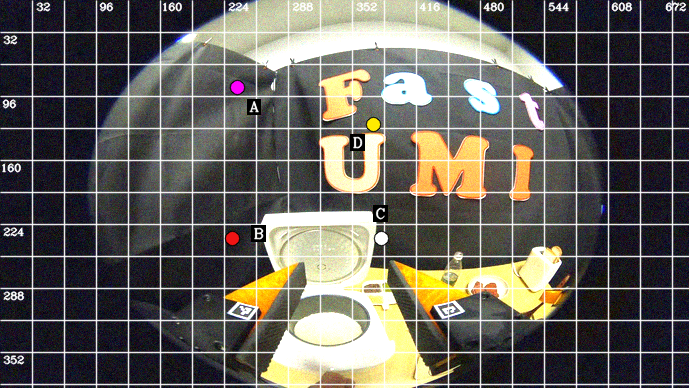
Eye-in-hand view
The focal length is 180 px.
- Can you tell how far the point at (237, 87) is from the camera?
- approx. 59.2 centimeters
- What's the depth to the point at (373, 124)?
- approx. 73.0 centimeters
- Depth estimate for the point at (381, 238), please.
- approx. 80.2 centimeters
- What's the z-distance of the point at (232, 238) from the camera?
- approx. 63.2 centimeters
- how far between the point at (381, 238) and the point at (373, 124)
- approx. 61.5 centimeters
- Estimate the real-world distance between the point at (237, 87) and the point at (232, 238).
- approx. 85.9 centimeters
